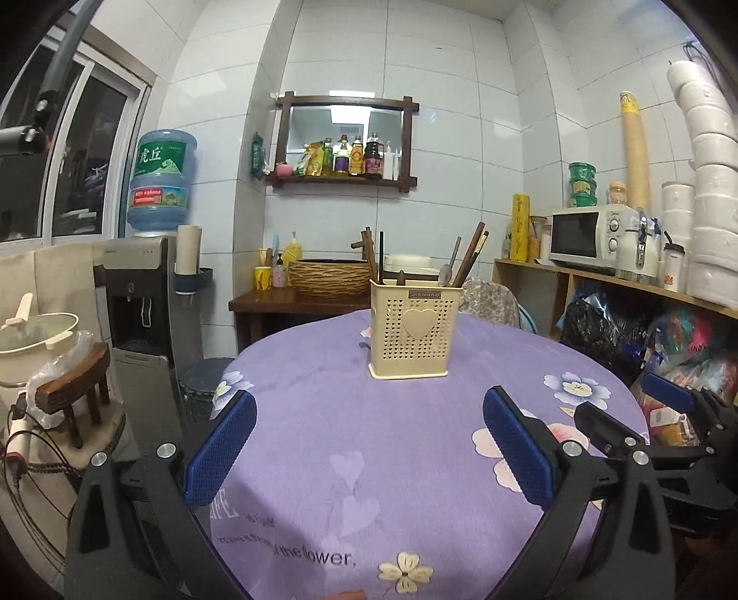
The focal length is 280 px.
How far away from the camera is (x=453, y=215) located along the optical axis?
4.774 ft

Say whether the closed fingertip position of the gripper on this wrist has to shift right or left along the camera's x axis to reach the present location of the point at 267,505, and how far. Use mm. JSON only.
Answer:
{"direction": "left", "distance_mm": 89}

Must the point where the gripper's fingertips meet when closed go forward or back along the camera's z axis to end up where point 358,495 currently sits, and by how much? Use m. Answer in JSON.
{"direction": "forward", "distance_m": 0.086}

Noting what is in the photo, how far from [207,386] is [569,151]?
1.959 meters

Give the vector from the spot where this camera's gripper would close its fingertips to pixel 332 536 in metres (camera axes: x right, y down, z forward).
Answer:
(-0.029, 0.144, 0.040)

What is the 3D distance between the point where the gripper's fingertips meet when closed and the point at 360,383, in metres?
0.318

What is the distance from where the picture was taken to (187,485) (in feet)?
0.176

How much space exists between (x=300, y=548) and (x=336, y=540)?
30 millimetres

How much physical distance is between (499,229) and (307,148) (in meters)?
1.157

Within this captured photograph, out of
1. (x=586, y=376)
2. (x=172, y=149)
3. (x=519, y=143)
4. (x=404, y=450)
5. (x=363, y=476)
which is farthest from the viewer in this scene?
(x=519, y=143)

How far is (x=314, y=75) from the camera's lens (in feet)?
3.962

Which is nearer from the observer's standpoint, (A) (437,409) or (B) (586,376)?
(A) (437,409)

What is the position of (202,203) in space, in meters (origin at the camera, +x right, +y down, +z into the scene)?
(-0.686, -0.435, 0.955)

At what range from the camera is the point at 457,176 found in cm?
140.7

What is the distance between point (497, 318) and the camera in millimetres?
1081

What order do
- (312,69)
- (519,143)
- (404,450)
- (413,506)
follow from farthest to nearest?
1. (519,143)
2. (312,69)
3. (404,450)
4. (413,506)

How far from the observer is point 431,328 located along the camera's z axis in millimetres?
446

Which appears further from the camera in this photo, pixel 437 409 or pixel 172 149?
pixel 172 149

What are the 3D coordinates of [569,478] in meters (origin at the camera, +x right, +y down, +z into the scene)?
(0.052, 0.044, 0.050)

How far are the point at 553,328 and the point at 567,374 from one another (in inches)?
35.96

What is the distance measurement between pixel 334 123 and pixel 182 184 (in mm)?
895

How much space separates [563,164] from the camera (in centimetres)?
105.8

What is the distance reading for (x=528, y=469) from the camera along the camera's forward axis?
6.7 centimetres

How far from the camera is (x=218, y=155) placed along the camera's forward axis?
3.008ft

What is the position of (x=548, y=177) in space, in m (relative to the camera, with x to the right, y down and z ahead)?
(0.965, -0.717, 1.187)

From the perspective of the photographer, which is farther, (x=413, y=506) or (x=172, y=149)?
(x=172, y=149)

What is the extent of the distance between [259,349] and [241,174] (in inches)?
32.91
